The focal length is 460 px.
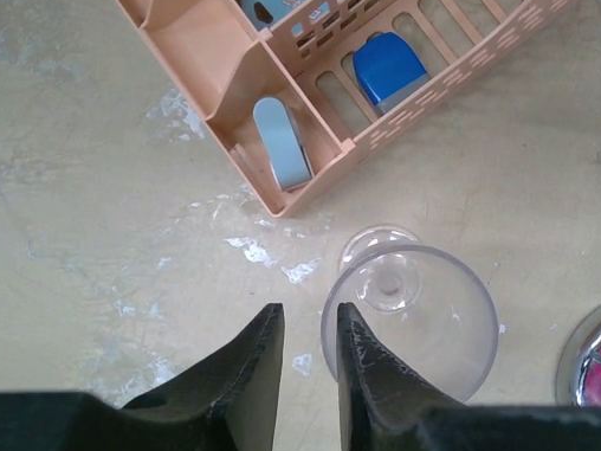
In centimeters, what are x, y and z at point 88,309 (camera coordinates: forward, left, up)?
(37.6, 16.8, -6.7)

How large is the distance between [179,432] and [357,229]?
0.308 meters

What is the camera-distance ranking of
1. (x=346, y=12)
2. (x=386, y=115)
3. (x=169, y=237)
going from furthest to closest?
(x=169, y=237), (x=346, y=12), (x=386, y=115)

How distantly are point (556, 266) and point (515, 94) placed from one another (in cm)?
13.2

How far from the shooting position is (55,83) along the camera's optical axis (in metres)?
0.381

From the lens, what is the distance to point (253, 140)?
1.137ft

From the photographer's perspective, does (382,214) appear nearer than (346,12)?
No

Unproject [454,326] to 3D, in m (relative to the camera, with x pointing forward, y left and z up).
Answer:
(0.332, -0.114, -0.075)

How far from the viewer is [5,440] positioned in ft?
0.104

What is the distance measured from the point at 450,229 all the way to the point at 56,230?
0.309 m

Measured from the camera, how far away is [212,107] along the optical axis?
1.088 ft

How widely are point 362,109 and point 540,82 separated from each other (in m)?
0.133

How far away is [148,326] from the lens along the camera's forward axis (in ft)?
1.209

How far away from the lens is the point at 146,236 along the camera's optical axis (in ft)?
1.211

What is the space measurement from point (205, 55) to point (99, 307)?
21.1 centimetres

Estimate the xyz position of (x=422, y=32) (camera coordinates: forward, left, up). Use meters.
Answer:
(0.337, -0.091, 0.143)

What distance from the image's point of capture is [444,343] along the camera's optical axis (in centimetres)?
33.3

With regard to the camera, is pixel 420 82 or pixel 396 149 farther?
pixel 396 149

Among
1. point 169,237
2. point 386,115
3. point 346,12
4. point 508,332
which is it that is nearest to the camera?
point 386,115

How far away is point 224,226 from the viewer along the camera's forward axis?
36.0 centimetres

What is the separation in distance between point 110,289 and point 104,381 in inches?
2.91

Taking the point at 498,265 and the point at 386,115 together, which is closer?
the point at 386,115

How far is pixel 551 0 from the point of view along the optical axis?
0.864 feet
